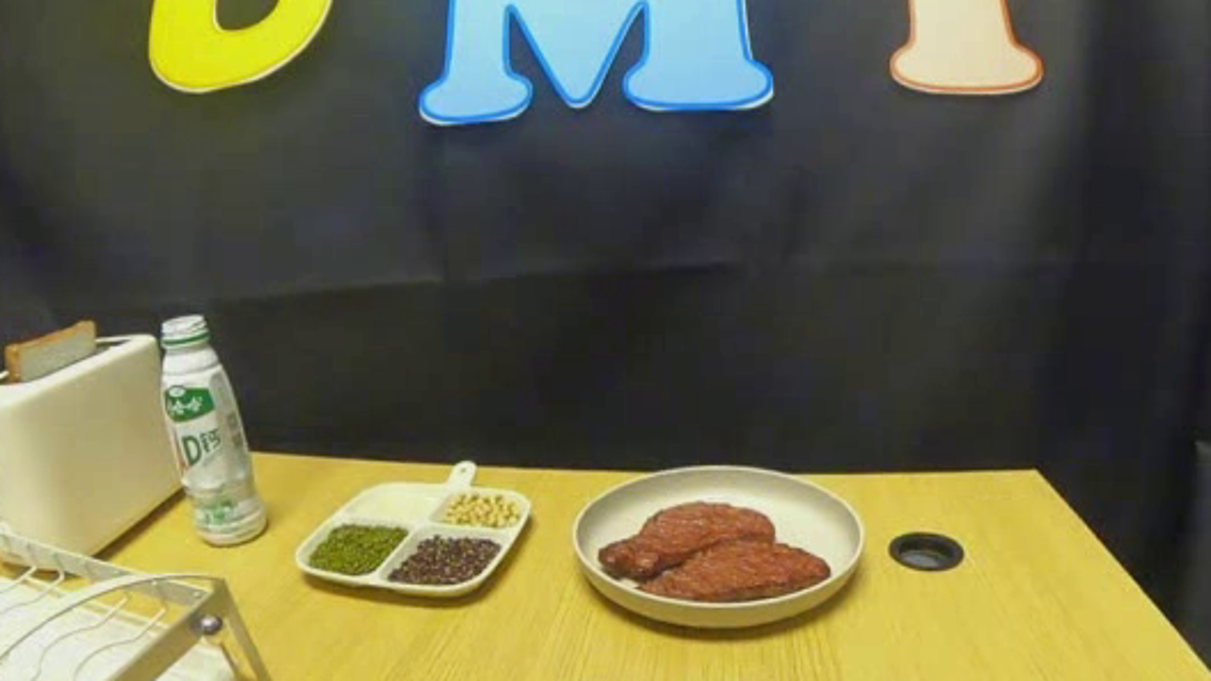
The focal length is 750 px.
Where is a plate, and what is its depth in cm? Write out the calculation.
Position in the image: (817, 523)
Edges: (574, 548), (861, 548)
Size in the image = 861 - 574 = 287 px
Actual size ≈ 20.3 cm
Depth = focal length · actual size / size in the image = 750 · 20.3 / 287 = 53.0 cm
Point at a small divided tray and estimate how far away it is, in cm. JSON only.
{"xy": [397, 505], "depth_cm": 57.8}
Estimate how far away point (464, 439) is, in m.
0.77
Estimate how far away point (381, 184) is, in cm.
68.9
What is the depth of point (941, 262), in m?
0.75
